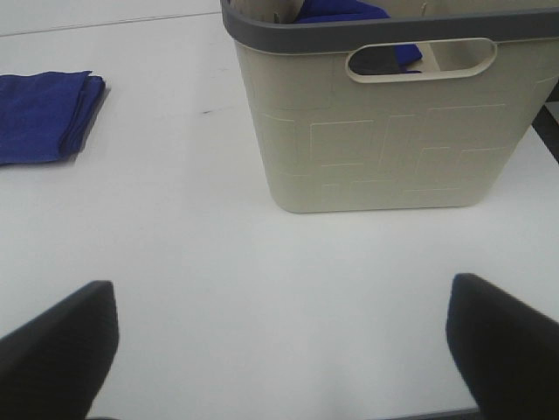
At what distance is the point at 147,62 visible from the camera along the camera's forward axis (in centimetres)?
60.8

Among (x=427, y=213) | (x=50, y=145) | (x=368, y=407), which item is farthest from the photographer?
(x=50, y=145)

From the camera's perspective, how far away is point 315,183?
38.7 cm

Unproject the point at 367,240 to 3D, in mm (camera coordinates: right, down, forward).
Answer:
(82, 42, 409)

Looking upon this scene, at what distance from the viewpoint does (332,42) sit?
0.863 ft

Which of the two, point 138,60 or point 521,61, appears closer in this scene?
point 521,61

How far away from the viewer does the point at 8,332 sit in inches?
14.72

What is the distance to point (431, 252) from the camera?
0.398 metres

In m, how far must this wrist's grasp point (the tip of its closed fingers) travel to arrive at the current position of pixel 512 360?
0.056

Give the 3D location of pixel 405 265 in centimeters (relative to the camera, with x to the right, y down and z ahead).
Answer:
(11.2, 6.3, 39.0)

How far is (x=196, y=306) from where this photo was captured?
0.378m

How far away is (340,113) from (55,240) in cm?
30.5

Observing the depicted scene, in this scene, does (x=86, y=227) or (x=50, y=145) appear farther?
(x=50, y=145)

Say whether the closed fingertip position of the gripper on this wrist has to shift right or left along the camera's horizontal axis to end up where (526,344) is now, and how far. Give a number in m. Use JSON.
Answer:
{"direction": "right", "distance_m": 0.049}

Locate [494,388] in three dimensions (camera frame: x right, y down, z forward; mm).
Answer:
(49, 44, 100)

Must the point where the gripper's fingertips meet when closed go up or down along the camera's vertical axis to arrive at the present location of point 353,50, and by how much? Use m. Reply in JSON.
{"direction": "up", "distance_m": 0.119}

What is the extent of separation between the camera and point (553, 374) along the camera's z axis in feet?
0.261

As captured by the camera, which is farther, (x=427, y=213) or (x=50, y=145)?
(x=50, y=145)

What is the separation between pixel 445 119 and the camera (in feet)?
1.051

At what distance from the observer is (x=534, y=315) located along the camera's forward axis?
94mm

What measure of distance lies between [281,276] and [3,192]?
318 mm

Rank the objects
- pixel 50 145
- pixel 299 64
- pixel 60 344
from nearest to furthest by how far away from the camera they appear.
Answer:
pixel 60 344 < pixel 299 64 < pixel 50 145

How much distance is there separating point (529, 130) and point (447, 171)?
0.180m

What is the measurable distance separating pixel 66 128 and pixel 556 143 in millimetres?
535

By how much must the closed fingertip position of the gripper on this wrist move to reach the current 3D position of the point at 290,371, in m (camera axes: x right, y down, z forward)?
(0.008, 0.105, 0.220)

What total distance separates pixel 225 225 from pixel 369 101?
0.640 ft

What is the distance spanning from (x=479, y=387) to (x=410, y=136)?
0.252m
